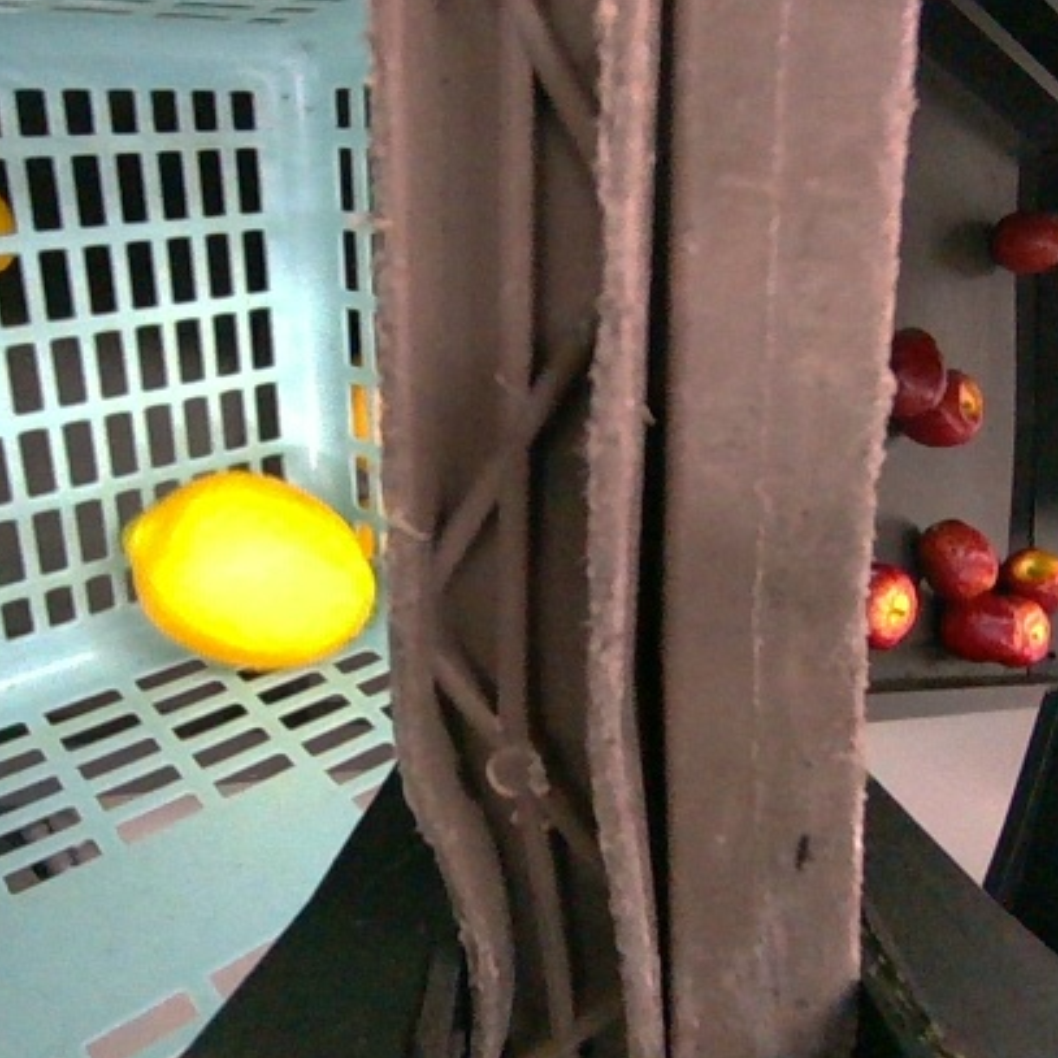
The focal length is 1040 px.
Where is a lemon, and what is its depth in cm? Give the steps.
Location: (250, 570)
Edge pixels: (155, 622), (348, 525)
Size in pixels = √((348 − 155)² + (622 − 525)²) = 216 px
Real size ≈ 6.9 cm
Distance = focal length × real size / size in pixels = 1040 × 6.9 / 216 = 33.2 cm
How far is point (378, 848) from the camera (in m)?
0.077
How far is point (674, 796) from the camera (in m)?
0.069
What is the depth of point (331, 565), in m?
0.340
